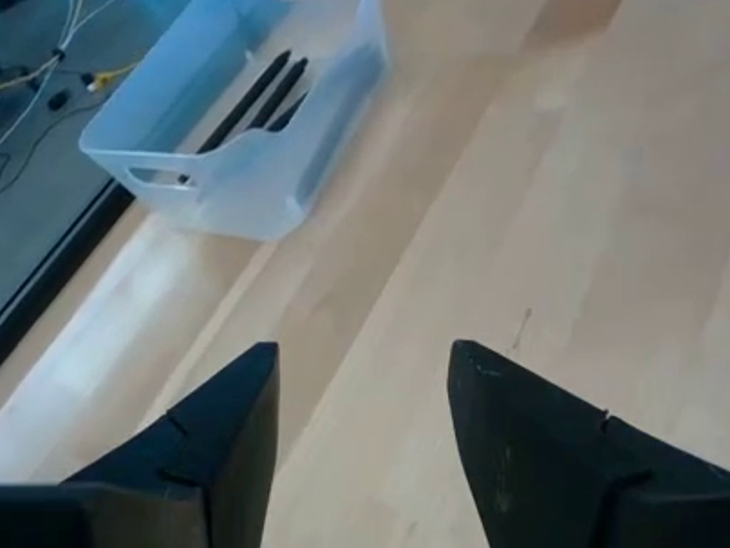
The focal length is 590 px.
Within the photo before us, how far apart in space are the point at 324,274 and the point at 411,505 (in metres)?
0.136

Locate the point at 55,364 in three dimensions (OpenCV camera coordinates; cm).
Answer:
(-20.0, 5.8, 36.0)

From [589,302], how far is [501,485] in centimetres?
20.2

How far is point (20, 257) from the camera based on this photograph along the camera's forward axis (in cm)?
204.5

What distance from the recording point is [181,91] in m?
0.433

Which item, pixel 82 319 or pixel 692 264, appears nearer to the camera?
pixel 692 264

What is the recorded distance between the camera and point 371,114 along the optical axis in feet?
1.318

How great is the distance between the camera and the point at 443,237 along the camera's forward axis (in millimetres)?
317

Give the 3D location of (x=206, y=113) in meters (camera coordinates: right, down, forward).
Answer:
(-0.128, -0.130, 0.462)

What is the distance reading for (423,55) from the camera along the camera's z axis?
0.423m

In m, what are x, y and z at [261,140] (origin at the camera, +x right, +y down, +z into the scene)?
(-0.055, -0.071, 0.307)

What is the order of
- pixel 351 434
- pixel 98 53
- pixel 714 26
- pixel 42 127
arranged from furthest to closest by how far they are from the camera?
pixel 98 53
pixel 42 127
pixel 714 26
pixel 351 434

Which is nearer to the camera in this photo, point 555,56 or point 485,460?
point 485,460

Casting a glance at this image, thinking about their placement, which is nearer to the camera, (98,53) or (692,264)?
(692,264)

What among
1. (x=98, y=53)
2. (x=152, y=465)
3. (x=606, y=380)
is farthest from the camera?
(x=98, y=53)

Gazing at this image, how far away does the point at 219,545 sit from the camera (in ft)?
0.217

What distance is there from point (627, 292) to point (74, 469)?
292 millimetres

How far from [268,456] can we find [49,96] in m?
3.293

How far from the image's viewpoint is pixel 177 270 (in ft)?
1.227

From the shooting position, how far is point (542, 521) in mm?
71

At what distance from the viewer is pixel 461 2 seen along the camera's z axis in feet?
1.463

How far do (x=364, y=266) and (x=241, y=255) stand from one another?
8.7cm

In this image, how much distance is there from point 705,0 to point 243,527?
0.401 m
